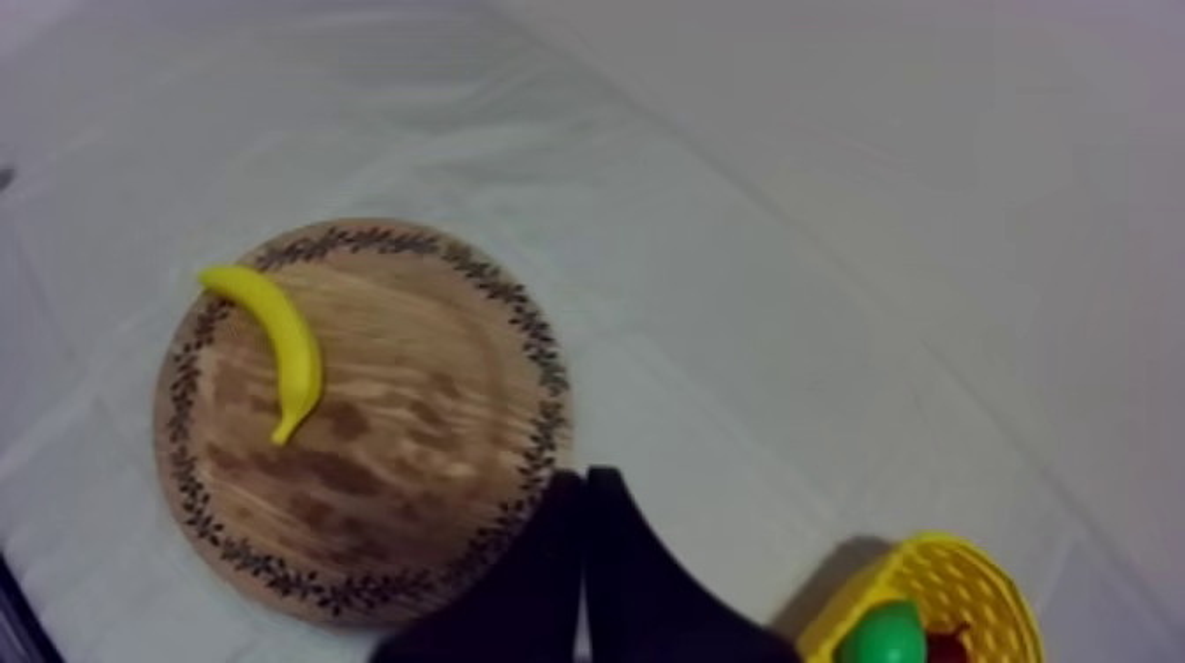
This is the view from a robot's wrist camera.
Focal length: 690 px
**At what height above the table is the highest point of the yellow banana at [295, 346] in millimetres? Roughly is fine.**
about 37 millimetres

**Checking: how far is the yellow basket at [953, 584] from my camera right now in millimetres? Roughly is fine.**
about 427 millimetres

